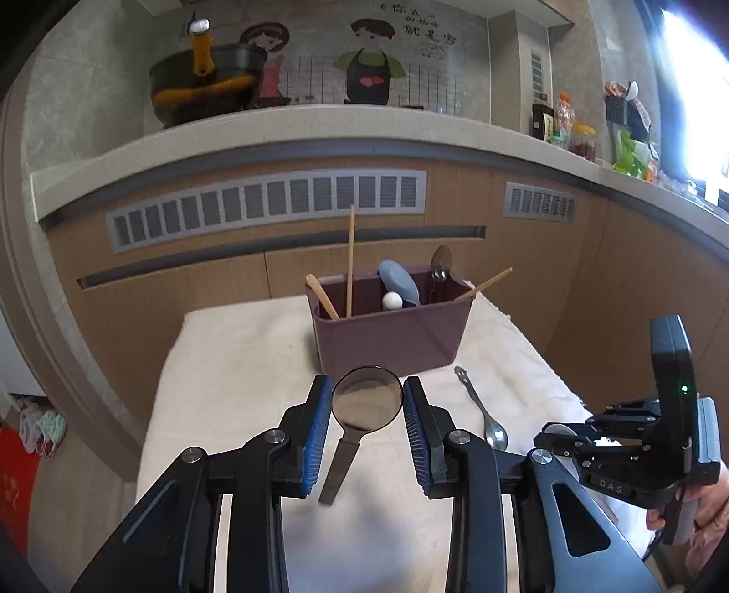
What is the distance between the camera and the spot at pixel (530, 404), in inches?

11.4 inches

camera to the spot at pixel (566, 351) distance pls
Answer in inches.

30.3 inches

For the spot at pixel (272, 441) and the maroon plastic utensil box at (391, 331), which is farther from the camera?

the maroon plastic utensil box at (391, 331)

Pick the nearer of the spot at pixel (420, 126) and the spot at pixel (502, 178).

the spot at pixel (420, 126)

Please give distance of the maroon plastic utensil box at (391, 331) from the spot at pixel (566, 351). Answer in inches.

32.2 inches

